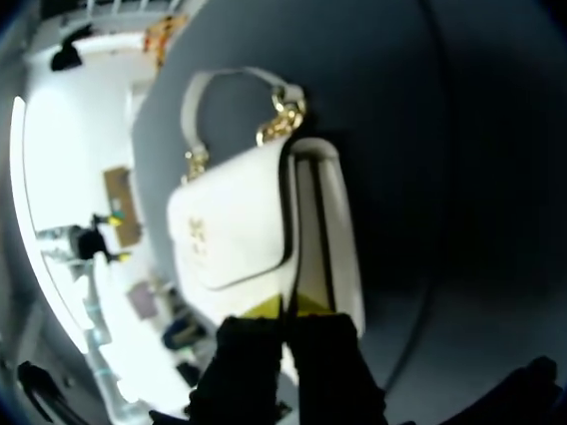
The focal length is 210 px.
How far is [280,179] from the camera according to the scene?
97 millimetres

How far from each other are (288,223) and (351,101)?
0.073 metres

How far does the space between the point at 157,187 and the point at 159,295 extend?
2.714m

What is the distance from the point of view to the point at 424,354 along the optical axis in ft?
0.309

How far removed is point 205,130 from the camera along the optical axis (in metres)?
0.215

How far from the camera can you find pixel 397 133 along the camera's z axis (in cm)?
8.7

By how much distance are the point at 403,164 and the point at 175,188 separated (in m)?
0.366

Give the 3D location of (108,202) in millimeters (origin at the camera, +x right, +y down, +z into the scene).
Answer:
(-1787, -111, 1624)

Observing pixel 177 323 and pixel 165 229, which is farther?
pixel 177 323

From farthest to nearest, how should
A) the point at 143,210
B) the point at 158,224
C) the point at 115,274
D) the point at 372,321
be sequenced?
the point at 115,274, the point at 143,210, the point at 158,224, the point at 372,321

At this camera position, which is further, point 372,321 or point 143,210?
point 143,210

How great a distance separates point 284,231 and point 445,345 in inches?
4.93

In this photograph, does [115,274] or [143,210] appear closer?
[143,210]

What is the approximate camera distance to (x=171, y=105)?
0.292m

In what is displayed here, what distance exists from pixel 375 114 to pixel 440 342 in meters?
0.140

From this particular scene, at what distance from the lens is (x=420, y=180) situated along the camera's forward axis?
0.085 m

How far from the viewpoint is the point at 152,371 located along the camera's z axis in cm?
238.7

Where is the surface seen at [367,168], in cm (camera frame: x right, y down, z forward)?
(4.4, -2.3, 10.4)

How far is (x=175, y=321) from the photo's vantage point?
2.416 m

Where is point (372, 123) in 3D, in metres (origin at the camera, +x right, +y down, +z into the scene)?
(0.045, -0.045, 0.094)

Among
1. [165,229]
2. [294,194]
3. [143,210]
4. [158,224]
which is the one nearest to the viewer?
[294,194]

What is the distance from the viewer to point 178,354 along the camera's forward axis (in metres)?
2.873

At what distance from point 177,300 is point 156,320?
583 mm
